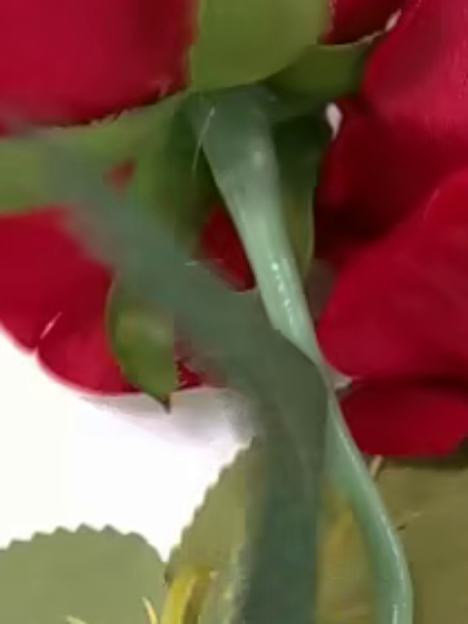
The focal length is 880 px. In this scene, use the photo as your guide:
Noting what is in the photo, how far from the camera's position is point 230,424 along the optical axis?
0.139 meters

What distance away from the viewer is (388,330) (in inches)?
4.19

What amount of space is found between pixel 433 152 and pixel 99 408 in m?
0.068

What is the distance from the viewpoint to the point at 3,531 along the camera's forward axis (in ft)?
0.435

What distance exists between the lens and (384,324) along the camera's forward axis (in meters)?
0.106

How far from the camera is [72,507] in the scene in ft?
0.440

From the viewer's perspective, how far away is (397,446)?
117mm

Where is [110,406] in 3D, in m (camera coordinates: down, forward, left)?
(0.015, 0.139, 0.019)

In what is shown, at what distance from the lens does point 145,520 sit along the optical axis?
0.132 m

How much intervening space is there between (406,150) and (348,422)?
4.1 centimetres

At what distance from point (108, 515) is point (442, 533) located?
5.1cm

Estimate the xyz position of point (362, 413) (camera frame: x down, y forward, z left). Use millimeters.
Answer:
(14, 122, -18)

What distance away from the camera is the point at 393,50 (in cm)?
9.8
